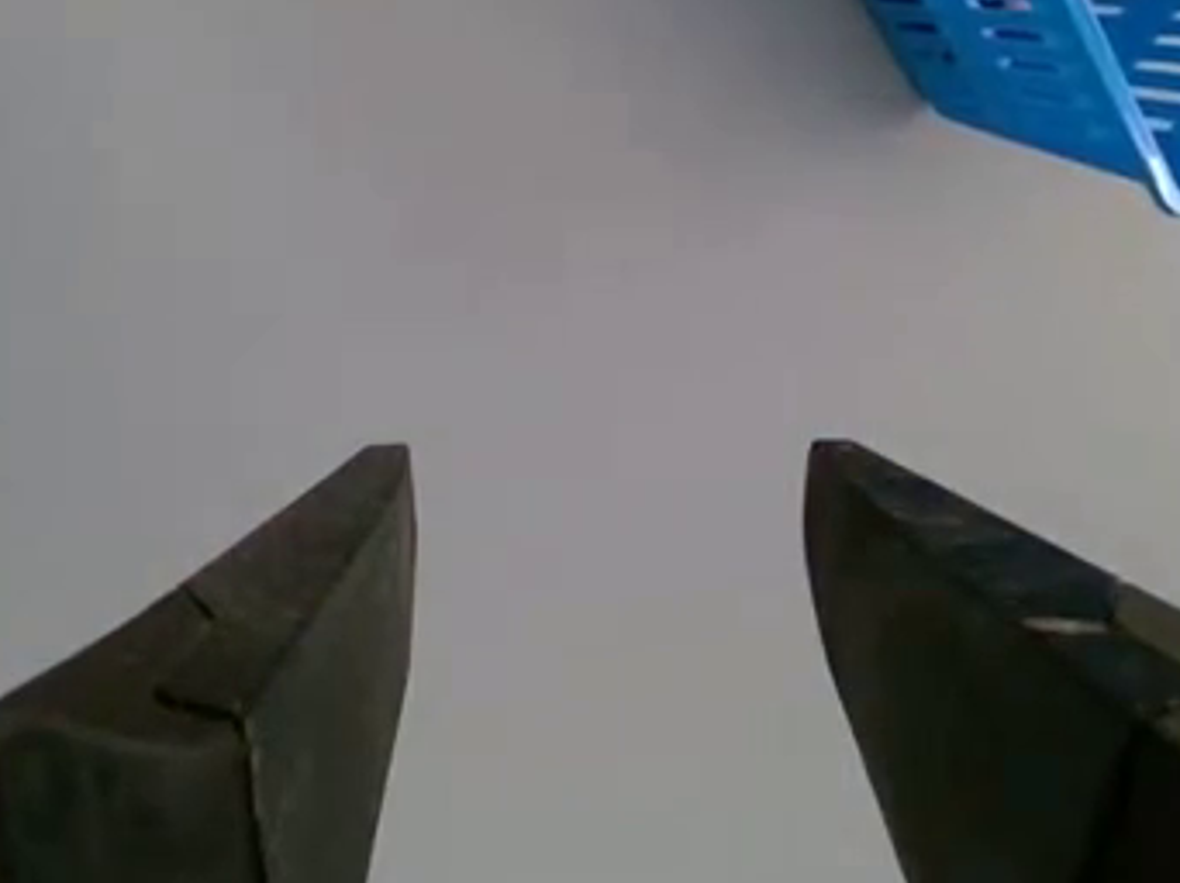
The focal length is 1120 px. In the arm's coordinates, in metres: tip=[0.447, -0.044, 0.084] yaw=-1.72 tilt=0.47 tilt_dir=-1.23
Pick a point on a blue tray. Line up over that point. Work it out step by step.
Blue tray: pixel (1026, 18)
Where the gripper would land: (356, 367)
Offset right in the image ≈ 0.101 m
Offset up in the image ≈ 0.058 m
Image right, in the arm's axes = (cos(yaw), sin(yaw)) = (cos(-1.72), sin(-1.72)) = (-0.149, -0.989)
Image up, in the arm's axes = (-sin(yaw), cos(yaw)) = (0.989, -0.149)
Move = offset right · image right + offset up · image up = 0.101 · (-0.149, -0.989) + 0.058 · (0.989, -0.149) = (0.042, -0.109) m
New position = tip + move = (0.447, -0.044) + (0.042, -0.109) = (0.489, -0.153) m
Length of the move = √(0.042² + (-0.109)²) = 0.117 m
Lined up before the move (within 0.02 m)? 0.117 ≥ 0.02, so no
